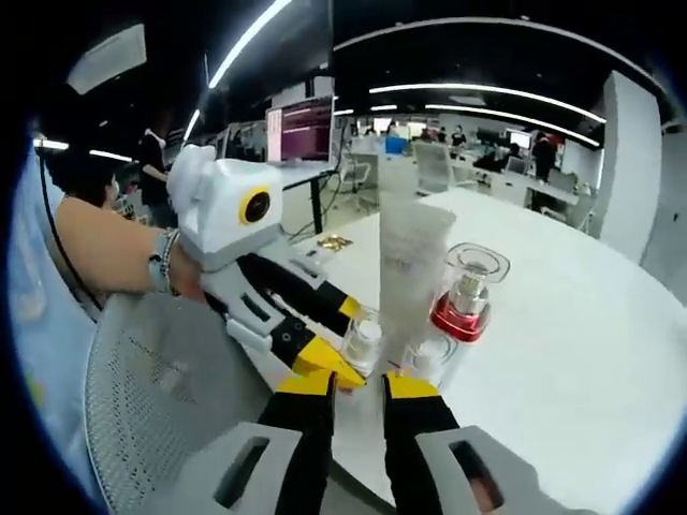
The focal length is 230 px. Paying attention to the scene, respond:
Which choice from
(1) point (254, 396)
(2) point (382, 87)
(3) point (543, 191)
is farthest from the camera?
(2) point (382, 87)

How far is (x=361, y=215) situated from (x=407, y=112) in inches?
146.90

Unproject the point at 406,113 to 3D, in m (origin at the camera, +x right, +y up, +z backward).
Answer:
(1.186, 3.795, -4.523)

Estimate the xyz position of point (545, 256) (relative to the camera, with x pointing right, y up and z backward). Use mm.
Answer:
(509, 30, -458)

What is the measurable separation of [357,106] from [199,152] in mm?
5770

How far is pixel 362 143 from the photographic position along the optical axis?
3.033 metres

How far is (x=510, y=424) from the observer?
0.157 m

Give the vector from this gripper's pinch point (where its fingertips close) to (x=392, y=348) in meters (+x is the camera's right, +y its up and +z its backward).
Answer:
(0.020, -0.018, -0.068)

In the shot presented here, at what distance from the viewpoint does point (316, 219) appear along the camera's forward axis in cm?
91.8

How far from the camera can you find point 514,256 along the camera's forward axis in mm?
454

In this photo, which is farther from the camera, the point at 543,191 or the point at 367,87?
the point at 367,87

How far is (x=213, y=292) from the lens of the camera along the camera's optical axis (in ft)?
0.425

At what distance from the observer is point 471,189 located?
1.930m

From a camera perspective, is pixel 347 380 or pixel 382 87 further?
pixel 382 87

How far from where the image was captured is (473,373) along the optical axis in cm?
22.3

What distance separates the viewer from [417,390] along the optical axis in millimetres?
86

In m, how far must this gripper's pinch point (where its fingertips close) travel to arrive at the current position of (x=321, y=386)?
0.050

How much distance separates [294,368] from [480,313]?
12.4cm

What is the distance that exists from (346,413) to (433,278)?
16.0cm

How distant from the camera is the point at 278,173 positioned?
0.474 feet

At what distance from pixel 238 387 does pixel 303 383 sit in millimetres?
192

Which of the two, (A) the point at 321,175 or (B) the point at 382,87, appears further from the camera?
(B) the point at 382,87

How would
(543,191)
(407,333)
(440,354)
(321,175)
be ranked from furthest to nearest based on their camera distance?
(543,191)
(321,175)
(407,333)
(440,354)

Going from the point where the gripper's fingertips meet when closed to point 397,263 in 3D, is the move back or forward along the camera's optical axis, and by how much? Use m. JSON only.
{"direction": "forward", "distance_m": 0.036}

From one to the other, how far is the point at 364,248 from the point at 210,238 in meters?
0.387

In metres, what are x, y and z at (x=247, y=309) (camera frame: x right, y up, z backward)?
(-0.072, -0.027, -0.133)

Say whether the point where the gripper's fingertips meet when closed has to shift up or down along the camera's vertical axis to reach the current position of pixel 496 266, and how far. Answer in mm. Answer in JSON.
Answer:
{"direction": "up", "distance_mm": 56}
